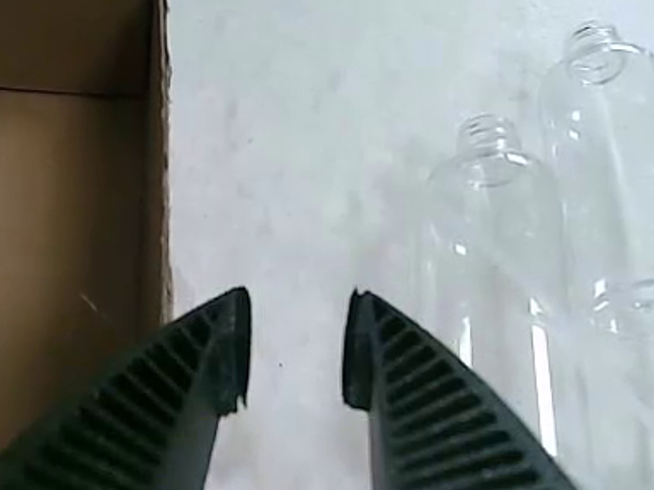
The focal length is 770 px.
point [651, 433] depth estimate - 9 in
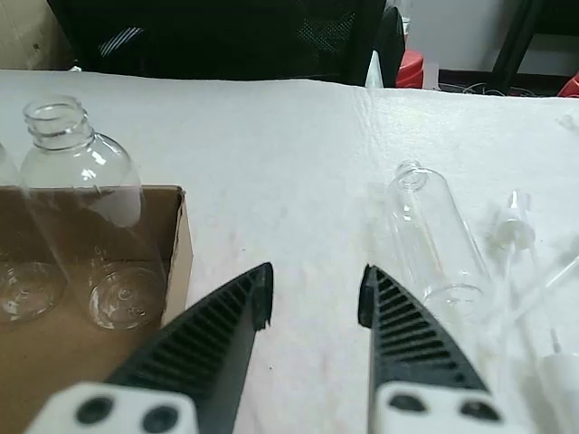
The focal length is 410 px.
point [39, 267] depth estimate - 9 in
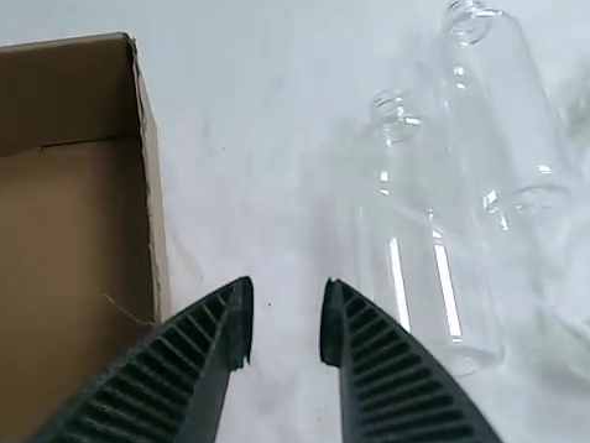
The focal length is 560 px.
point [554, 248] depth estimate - 9 in
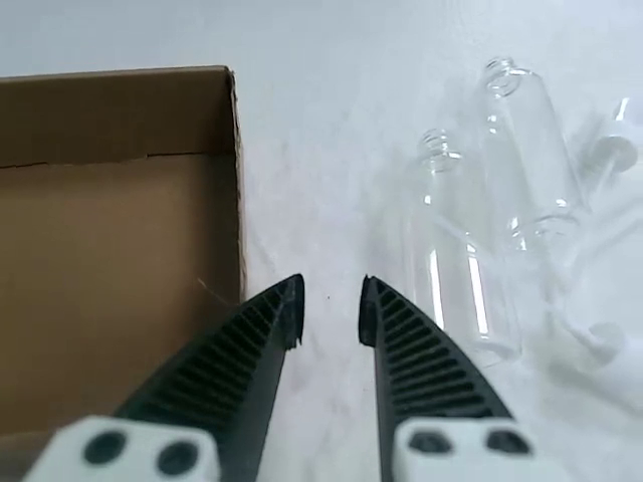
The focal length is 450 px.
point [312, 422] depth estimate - 7 in
